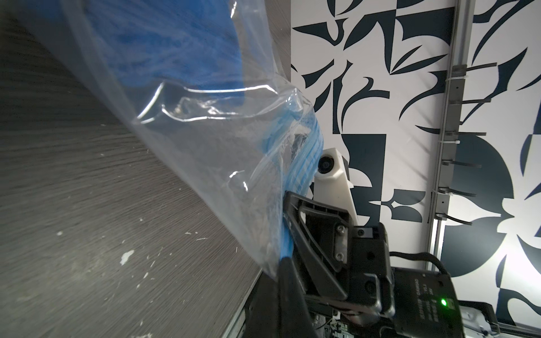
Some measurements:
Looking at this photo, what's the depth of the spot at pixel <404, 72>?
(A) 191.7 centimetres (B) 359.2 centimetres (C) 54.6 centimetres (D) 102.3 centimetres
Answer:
C
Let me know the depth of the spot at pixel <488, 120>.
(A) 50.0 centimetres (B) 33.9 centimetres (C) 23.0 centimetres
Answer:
A
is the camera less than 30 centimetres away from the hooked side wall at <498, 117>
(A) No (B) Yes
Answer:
A
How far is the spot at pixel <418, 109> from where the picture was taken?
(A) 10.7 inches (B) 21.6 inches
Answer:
B
